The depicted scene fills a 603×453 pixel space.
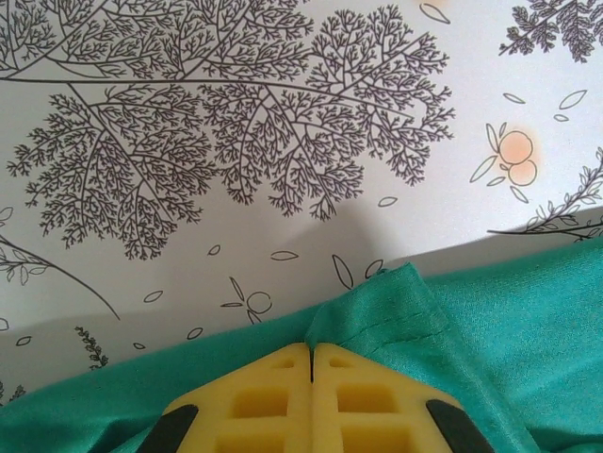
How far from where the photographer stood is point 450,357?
9.9 cm

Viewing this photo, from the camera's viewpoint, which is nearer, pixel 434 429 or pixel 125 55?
pixel 434 429

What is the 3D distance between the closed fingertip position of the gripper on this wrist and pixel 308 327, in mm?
11

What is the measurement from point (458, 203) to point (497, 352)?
43 millimetres

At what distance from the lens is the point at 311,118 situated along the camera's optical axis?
4.00 inches

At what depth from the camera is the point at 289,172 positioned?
0.102 metres

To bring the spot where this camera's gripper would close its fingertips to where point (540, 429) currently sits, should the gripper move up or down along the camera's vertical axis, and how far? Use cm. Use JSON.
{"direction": "down", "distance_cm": 2.6}

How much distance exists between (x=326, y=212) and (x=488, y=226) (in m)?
0.048

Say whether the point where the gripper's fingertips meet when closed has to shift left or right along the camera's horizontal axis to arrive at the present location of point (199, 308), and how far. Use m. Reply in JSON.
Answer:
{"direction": "left", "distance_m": 0.032}

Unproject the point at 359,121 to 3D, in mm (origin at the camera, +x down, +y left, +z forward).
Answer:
(-30, -15, 103)

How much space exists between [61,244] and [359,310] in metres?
0.083

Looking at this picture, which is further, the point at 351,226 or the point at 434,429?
the point at 351,226

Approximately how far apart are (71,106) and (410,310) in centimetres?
10.6

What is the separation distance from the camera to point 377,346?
0.328ft

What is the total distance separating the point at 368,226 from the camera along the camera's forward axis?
10.5 cm

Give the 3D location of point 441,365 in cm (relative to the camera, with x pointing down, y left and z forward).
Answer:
(3.8, -3.7, 10.0)

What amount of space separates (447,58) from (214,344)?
0.338 feet

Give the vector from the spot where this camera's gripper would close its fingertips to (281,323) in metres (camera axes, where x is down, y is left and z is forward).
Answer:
(-0.008, 0.008, 0.009)

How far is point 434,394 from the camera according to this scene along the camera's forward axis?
0.214 ft

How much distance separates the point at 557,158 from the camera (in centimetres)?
10.7

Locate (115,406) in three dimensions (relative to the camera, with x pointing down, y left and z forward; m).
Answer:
(0.047, 0.050, 0.096)

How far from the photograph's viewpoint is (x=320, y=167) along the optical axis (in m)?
0.103

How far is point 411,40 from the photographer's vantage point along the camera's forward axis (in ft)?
0.334

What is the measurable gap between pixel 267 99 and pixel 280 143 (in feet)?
0.041
